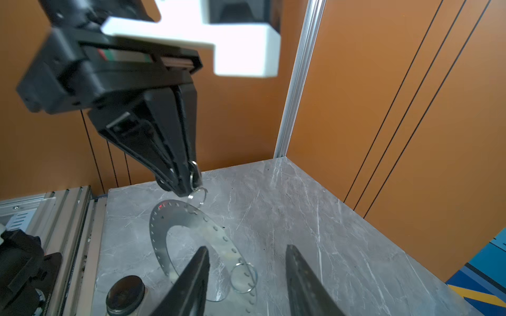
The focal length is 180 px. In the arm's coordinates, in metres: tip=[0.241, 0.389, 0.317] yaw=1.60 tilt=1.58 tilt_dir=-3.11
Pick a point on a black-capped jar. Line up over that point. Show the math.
Black-capped jar: at (124, 292)
Going straight down, the gripper lands: below the picture
Gap right in the picture ≈ -0.136 m
Gap up in the picture ≈ 0.074 m
Picture right, in the arm's axes = (cos(yaw), sin(yaw)) = (cos(1.60), sin(1.60)) = (-0.029, 1.000)
Picture up, in the arm's axes = (-sin(yaw), cos(yaw)) = (-1.000, -0.029)
Move = gap right × picture right + gap up × picture up = -0.136 × (-0.029, 1.000) + 0.074 × (-1.000, -0.029) = (-0.070, -0.138) m
Goal = tip + move = (0.241, 0.389) + (-0.070, -0.138) = (0.171, 0.251) m
Distance to move = √((-0.070)² + (-0.138)²) = 0.155 m
Lined up to begin with (within 0.02 m)? 0.155 ≥ 0.02, so no
